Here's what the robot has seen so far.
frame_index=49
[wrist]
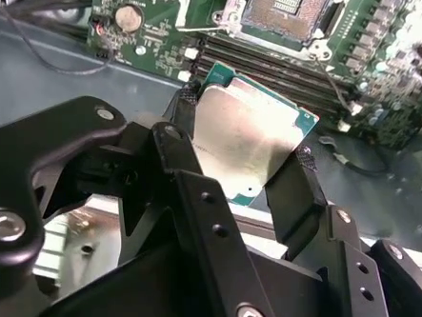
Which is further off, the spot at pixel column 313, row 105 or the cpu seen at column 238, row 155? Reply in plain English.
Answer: Of the spot at pixel column 313, row 105 and the cpu seen at column 238, row 155, the one sitting further away is the spot at pixel column 313, row 105.
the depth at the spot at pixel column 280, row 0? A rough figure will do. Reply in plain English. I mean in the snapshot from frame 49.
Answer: Measured from the camera, the spot at pixel column 280, row 0 is 284 mm away.
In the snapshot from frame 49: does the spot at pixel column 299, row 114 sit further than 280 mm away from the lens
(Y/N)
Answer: N.
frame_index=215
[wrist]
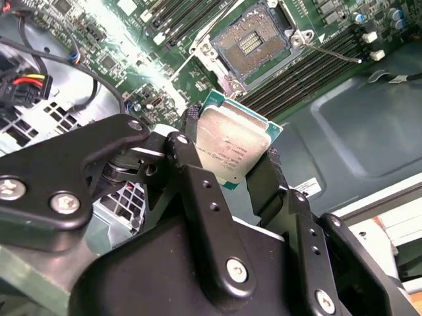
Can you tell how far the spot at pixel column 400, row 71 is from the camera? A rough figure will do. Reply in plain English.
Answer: From the viewpoint of this photo, the spot at pixel column 400, row 71 is 229 mm away.
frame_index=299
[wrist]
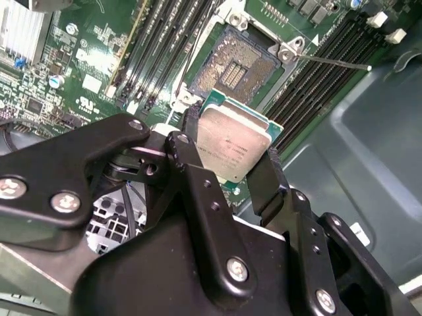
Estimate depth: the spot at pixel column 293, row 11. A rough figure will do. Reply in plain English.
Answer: The camera depth at the spot at pixel column 293, row 11 is 186 mm.
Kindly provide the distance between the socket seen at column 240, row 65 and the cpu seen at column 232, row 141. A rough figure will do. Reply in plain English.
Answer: The cpu seen at column 232, row 141 lies at a distance from the socket seen at column 240, row 65 of about 88 mm.
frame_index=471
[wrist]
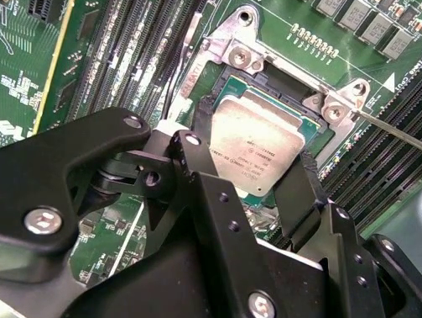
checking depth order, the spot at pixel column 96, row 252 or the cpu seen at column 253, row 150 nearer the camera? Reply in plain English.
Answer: Depth-wise, of the spot at pixel column 96, row 252 and the cpu seen at column 253, row 150, the nearer is the cpu seen at column 253, row 150.
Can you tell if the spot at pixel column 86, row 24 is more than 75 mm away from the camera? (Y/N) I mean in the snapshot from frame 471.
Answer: Y.
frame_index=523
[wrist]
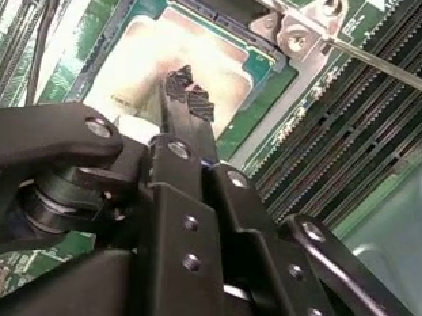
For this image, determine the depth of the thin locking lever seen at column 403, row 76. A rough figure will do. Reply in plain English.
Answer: The camera is separated from the thin locking lever seen at column 403, row 76 by 129 mm.
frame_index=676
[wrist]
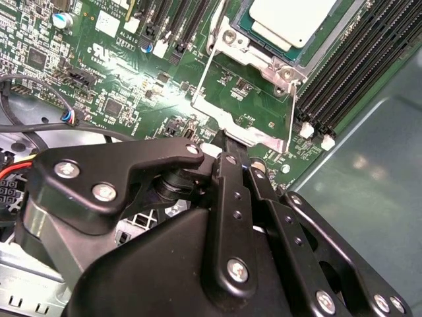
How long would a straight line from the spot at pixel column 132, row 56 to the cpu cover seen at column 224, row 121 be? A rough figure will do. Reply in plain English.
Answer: The direct distance between the spot at pixel column 132, row 56 and the cpu cover seen at column 224, row 121 works out to 80 mm.
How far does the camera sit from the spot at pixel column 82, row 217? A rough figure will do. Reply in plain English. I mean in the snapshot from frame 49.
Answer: Along the camera's viewing axis, the spot at pixel column 82, row 217 is 452 mm out.
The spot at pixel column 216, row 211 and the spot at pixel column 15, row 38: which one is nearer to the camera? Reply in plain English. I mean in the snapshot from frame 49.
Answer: Of the two, the spot at pixel column 216, row 211 and the spot at pixel column 15, row 38, the one nearest the camera is the spot at pixel column 216, row 211.
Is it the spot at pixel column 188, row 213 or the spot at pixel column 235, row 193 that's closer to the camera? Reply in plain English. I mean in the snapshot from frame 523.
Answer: Of the spot at pixel column 188, row 213 and the spot at pixel column 235, row 193, nearest the camera position is the spot at pixel column 188, row 213.
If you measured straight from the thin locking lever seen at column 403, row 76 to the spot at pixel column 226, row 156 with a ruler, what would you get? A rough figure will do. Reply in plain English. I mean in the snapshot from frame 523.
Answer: A string stretched from the thin locking lever seen at column 403, row 76 to the spot at pixel column 226, row 156 would measure 69 mm.
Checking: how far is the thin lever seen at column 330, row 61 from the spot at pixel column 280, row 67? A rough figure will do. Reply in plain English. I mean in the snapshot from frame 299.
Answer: In the real scene, the thin lever seen at column 330, row 61 and the spot at pixel column 280, row 67 are separated by 51 mm, point to point.
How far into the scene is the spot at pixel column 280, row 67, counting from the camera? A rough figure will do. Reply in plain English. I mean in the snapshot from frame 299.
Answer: The estimated depth of the spot at pixel column 280, row 67 from the camera is 208 mm.
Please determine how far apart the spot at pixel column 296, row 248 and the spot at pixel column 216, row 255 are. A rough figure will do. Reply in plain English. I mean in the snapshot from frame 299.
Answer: A straight line from the spot at pixel column 296, row 248 to the spot at pixel column 216, row 255 would be 35 mm long.
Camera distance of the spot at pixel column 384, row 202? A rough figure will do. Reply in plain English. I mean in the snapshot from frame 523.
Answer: The estimated depth of the spot at pixel column 384, row 202 from the camera is 201 mm.
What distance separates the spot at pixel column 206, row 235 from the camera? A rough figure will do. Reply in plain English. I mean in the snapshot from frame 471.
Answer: The photo places the spot at pixel column 206, row 235 at a depth of 76 mm.
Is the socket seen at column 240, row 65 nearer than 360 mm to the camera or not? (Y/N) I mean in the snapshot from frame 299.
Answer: Y.
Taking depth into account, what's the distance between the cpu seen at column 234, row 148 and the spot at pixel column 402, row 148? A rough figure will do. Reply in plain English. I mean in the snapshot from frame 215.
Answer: Going straight from the cpu seen at column 234, row 148 to the spot at pixel column 402, row 148 covers 126 mm.
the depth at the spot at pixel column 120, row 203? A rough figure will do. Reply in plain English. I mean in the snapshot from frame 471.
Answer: The photo places the spot at pixel column 120, row 203 at a depth of 181 mm.
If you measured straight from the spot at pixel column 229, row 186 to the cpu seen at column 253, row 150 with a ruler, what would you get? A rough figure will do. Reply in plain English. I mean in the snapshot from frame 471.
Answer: A straight line from the spot at pixel column 229, row 186 to the cpu seen at column 253, row 150 would be 59 mm long.
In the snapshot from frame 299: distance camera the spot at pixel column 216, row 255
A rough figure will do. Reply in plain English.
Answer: The estimated depth of the spot at pixel column 216, row 255 from the camera is 63 mm.
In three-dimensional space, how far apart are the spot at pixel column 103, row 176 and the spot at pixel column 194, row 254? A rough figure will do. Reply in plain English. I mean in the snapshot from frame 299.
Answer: The distance of the spot at pixel column 103, row 176 from the spot at pixel column 194, row 254 is about 51 mm.
